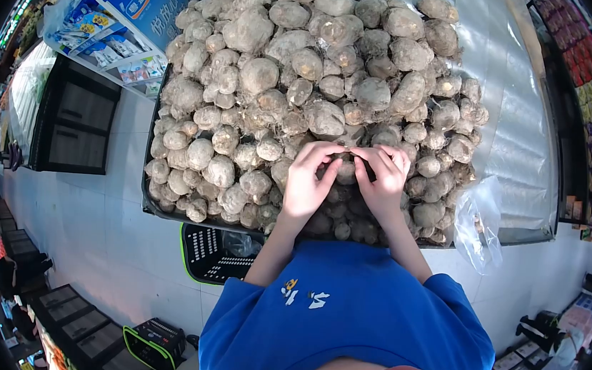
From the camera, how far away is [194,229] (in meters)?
1.16

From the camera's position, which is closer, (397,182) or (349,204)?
(397,182)

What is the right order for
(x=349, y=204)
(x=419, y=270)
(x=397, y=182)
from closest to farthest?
(x=397, y=182) < (x=419, y=270) < (x=349, y=204)

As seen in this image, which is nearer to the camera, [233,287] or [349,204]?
[233,287]

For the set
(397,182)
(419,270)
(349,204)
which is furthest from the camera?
(349,204)

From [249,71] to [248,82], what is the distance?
0.02m

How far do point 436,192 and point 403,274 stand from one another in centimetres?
16.9

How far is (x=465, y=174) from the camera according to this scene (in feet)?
1.16

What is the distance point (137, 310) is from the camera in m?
1.66

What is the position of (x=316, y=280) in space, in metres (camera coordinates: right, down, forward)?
(0.027, 0.128, 0.274)

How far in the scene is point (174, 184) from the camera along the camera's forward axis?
45.4cm

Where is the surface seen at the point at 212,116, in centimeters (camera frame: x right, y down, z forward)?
(-16.1, -13.1, 38.5)

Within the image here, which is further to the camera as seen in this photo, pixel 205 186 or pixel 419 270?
pixel 205 186

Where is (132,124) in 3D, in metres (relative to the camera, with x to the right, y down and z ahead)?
(-1.587, -0.586, 1.636)

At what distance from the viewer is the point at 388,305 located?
0.22 meters

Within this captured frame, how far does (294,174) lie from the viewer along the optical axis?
0.988ft

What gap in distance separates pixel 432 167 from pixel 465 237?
0.641 feet

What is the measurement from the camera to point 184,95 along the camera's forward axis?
0.38 m

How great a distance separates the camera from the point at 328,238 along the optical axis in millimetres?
461

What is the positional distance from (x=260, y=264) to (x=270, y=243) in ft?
0.16

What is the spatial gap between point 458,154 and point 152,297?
2.43 meters

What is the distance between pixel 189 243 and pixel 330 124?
1127 mm

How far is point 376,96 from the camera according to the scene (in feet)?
0.98
